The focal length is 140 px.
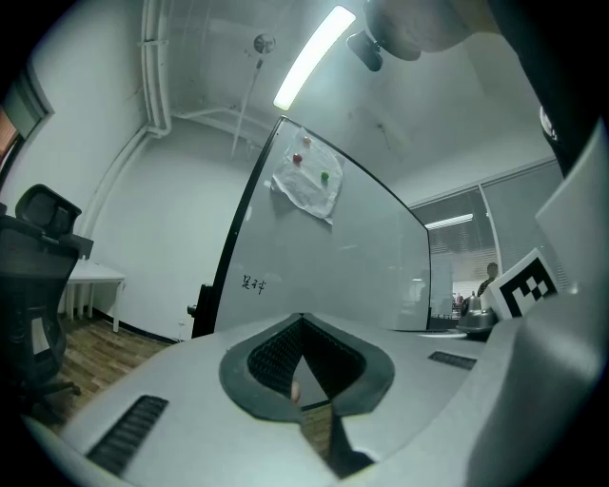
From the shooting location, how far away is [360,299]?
418 mm

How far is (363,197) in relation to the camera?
51.4cm

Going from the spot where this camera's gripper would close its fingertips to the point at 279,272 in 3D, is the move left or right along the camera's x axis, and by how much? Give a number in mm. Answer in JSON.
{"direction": "left", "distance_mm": 59}

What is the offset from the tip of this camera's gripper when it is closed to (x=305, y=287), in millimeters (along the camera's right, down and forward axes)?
(1, 55, 228)

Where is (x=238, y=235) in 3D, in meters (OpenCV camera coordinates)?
(-0.134, -0.016, 0.287)

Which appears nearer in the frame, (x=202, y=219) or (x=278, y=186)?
(x=278, y=186)

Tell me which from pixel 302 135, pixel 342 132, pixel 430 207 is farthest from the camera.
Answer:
pixel 342 132

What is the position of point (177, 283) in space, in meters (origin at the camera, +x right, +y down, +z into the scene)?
(-1.600, 0.527, 1.462)

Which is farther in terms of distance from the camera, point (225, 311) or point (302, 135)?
point (302, 135)

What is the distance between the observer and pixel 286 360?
0.080 m

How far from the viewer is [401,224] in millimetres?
645

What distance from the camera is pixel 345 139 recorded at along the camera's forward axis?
2129mm

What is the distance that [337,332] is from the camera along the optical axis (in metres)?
0.077

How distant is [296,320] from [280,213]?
279 mm

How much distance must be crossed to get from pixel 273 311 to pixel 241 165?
2522 millimetres

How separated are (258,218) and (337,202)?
25.7cm

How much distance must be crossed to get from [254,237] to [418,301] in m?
0.895

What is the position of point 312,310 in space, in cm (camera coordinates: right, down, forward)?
(2.6, 16.8, 33.4)

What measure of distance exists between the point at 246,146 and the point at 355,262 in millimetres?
2722

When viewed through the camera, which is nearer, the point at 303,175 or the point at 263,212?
the point at 263,212

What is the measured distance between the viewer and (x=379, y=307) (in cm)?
45.9

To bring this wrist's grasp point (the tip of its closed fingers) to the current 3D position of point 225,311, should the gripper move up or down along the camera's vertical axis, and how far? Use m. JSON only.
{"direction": "down", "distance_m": 0.082}

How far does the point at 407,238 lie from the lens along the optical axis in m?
0.661

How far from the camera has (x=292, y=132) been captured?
16.18 inches

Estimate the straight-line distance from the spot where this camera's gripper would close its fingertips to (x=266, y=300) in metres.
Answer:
0.211

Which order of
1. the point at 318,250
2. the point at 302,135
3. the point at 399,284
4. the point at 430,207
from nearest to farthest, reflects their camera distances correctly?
1. the point at 318,250
2. the point at 302,135
3. the point at 399,284
4. the point at 430,207

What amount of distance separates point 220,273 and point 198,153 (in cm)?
259.2
